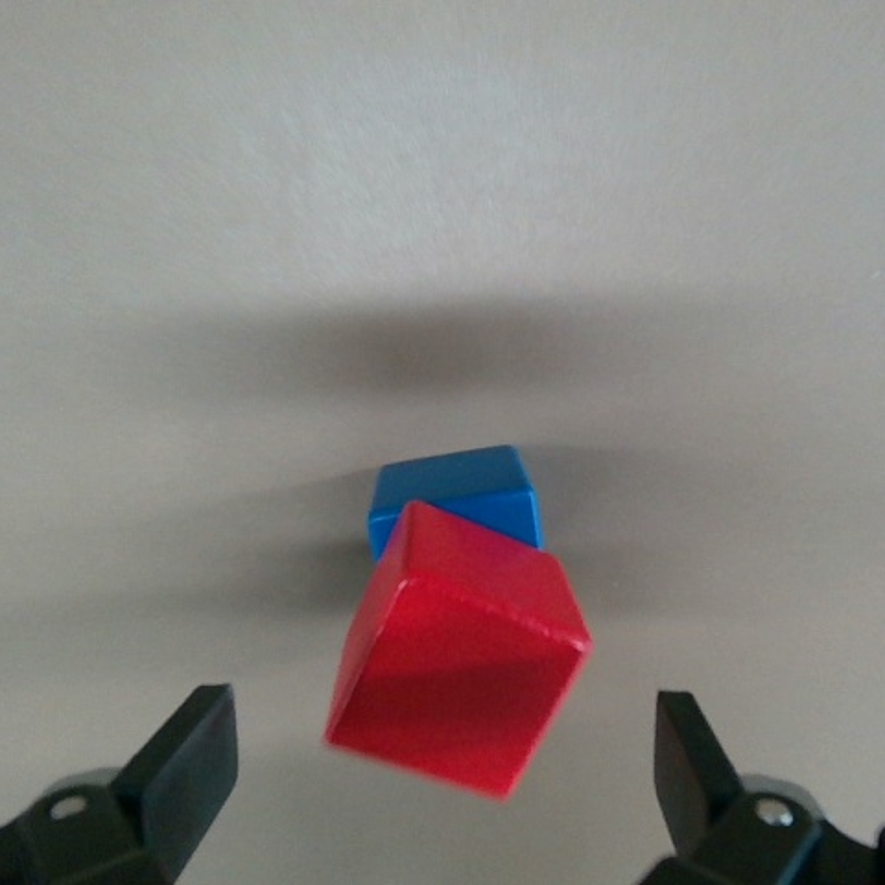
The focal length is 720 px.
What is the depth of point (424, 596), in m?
0.161
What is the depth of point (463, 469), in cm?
23.5
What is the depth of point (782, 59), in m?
0.228
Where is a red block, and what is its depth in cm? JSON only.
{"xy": [456, 649], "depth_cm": 16.5}
